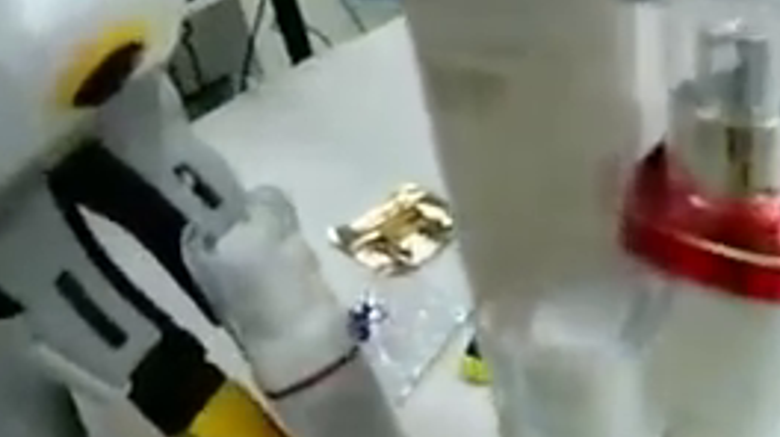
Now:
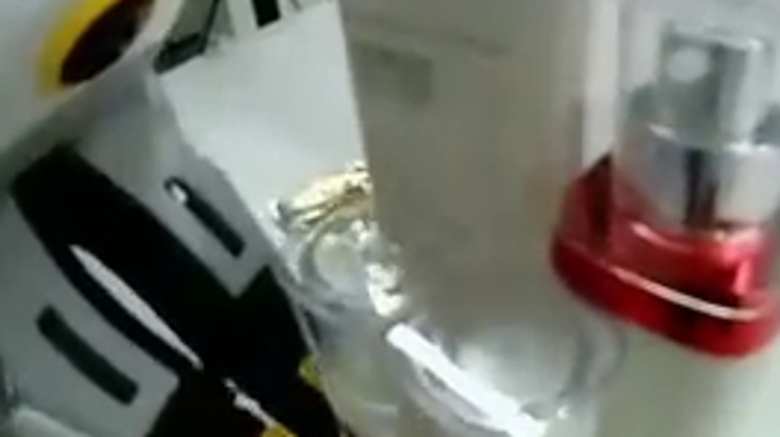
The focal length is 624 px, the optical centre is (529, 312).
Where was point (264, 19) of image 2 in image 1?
[297, 57]
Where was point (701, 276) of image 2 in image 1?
[748, 232]
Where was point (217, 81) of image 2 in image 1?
[257, 117]
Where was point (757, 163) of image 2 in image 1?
out of view
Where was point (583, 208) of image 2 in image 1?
[644, 188]
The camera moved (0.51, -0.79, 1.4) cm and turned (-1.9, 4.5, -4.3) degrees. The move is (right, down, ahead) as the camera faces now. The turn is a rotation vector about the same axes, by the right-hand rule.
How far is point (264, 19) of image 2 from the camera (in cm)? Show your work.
Same point in image 1: (297, 57)
Lens distortion: too large to triangulate
Depth ≈ 69.3 cm
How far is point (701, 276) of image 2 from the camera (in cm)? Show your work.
Same point in image 1: (748, 232)
Lens distortion: too large to triangulate
Depth ≈ 8.1 cm
